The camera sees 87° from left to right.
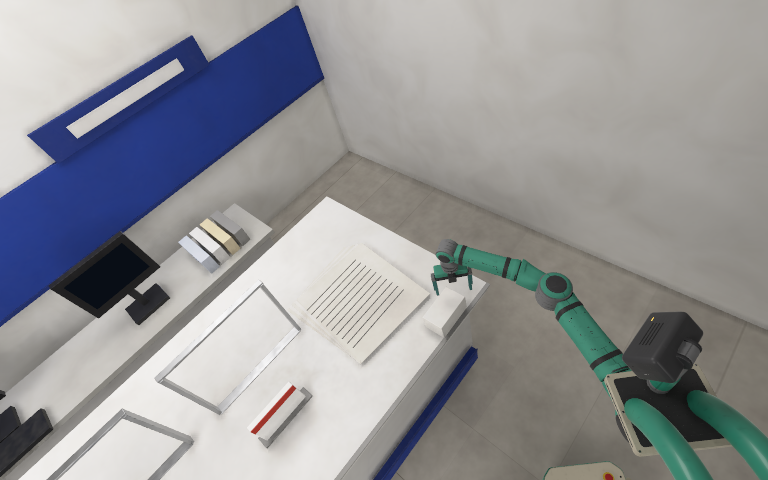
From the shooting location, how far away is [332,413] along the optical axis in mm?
1651

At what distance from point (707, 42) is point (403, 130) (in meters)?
2.034

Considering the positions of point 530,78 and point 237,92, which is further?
point 237,92

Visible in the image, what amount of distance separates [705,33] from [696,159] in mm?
589

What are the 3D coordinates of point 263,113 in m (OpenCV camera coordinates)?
(-0.957, -1.005, 3.205)

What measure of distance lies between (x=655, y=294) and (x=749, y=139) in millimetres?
1169

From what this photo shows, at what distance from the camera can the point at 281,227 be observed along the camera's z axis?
3665mm

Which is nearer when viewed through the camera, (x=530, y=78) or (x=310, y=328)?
(x=310, y=328)

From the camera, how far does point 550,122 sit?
7.480 ft

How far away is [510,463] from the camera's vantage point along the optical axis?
2163 mm

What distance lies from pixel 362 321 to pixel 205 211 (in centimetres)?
198.4

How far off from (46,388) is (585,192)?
344.7 centimetres

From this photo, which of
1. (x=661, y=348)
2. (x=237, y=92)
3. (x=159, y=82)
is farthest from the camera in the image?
(x=237, y=92)

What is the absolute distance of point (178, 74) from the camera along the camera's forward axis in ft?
8.561

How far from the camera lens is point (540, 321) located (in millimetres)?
2605

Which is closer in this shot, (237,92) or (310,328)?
(310,328)

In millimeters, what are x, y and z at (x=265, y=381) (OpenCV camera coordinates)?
(-530, 632, 1803)

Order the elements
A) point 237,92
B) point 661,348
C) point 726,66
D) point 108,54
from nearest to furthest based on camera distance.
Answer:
point 661,348, point 726,66, point 108,54, point 237,92

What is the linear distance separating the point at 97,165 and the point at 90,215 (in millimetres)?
335

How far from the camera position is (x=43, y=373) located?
97.48 inches

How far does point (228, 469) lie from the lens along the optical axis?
160.5 cm

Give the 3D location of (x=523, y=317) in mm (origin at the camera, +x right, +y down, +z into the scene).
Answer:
(915, 508, 2646)

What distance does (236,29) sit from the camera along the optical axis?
9.206 ft
